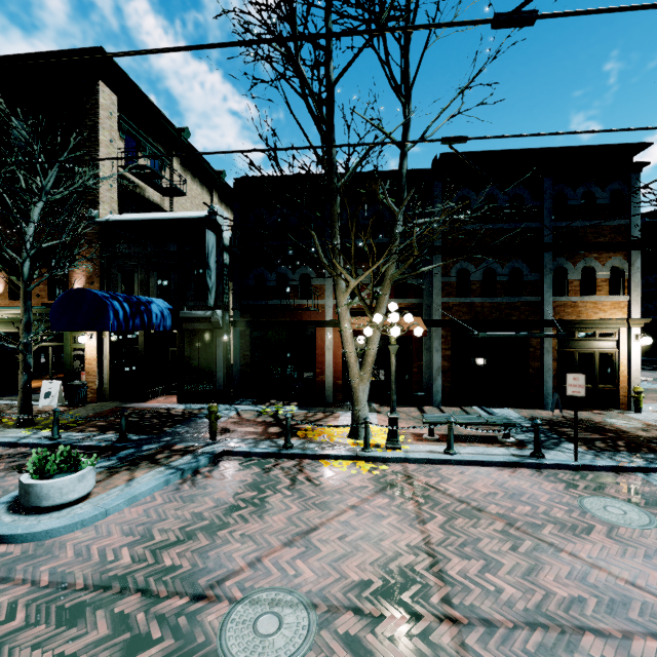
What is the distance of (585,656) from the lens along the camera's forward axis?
3189 mm

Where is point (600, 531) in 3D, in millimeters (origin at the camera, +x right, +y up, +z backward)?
(4262, -3182, -5156)

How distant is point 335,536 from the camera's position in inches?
198

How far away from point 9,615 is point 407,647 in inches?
171

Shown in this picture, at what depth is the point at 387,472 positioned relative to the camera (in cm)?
725

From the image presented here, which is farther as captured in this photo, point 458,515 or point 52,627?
point 458,515

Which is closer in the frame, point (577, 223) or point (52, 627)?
point (52, 627)

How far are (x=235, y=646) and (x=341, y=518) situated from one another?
2.49 metres

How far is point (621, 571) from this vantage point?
14.1 ft

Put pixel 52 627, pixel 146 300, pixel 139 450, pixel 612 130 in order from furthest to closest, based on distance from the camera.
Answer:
1. pixel 146 300
2. pixel 139 450
3. pixel 52 627
4. pixel 612 130

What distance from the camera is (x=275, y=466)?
757 centimetres

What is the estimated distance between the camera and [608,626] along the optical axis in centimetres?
351

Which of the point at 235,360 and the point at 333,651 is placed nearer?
the point at 333,651

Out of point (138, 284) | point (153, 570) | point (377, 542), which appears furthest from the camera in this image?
point (138, 284)

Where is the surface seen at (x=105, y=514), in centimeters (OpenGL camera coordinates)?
(-374, -312, -550)

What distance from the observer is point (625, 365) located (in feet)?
39.9

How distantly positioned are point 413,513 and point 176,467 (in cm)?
503

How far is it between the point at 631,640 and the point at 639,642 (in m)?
0.06

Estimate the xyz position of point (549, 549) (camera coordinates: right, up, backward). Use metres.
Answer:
(3.19, -3.19, -4.73)

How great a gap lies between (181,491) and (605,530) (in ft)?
24.1

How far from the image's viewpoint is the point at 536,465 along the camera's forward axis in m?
7.45

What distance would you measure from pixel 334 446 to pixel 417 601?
187 inches

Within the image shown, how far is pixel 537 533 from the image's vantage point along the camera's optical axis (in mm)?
5109
